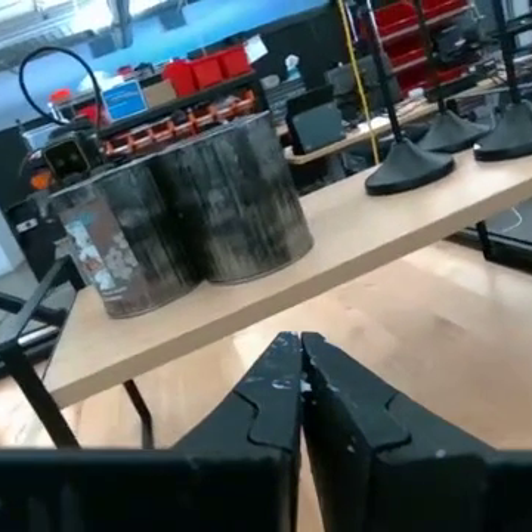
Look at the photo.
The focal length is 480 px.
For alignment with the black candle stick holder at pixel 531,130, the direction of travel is right.
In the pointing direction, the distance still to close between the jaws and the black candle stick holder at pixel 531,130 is 242mm.
